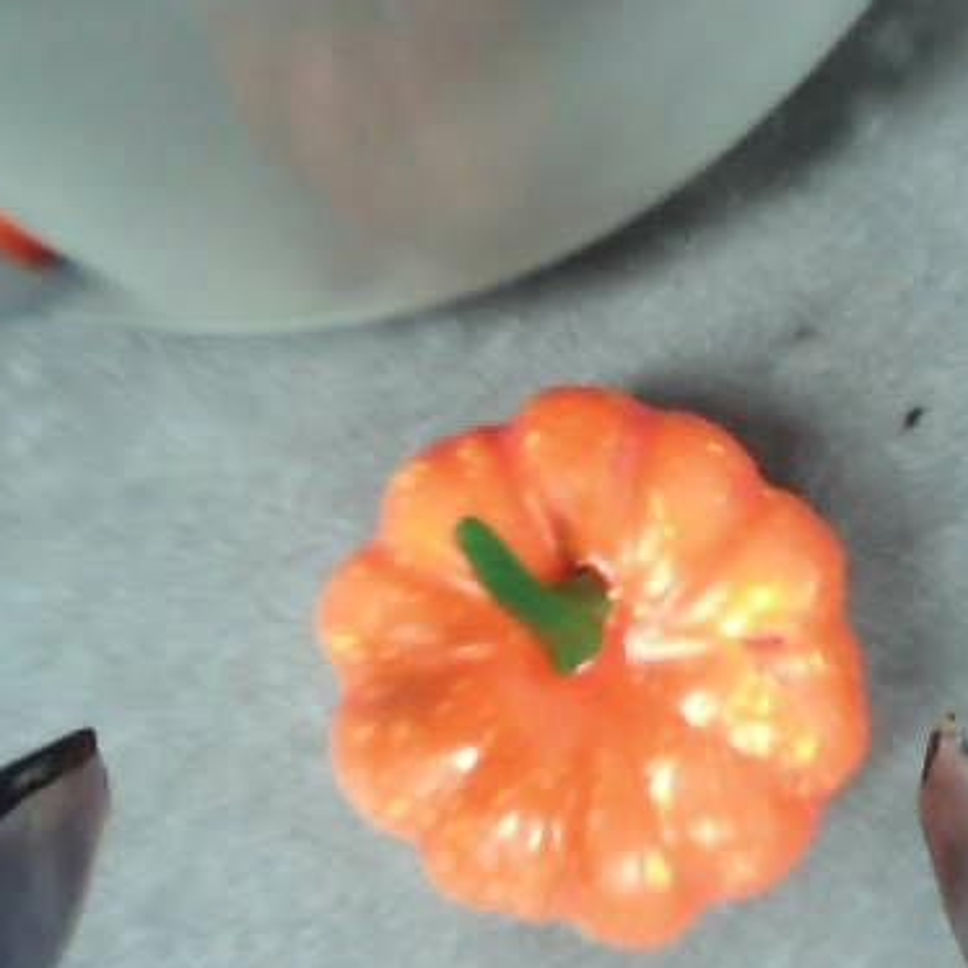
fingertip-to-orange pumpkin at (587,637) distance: 3.1 cm
